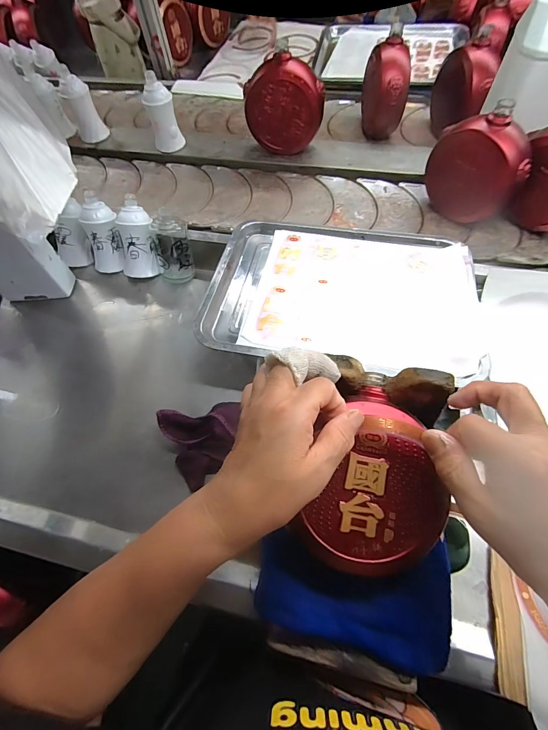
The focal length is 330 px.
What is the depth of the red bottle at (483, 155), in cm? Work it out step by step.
Opposite edges: (426, 192), (529, 141)
Real size ≈ 17.3 cm
Size in pixels = √((529 − 426)² + (192 − 141)²) = 115 px
Distance = focal length × real size ÷ size in pixels = 330 × 17.3 ÷ 115 = 49.6 cm
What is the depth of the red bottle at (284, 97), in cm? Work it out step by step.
Opposite edges: (284, 39), (284, 156)
Real size ≈ 21.1 cm
Size in pixels = 156 − 39 = 117 px
Distance = focal length × real size ÷ size in pixels = 330 × 21.1 ÷ 117 = 59.5 cm
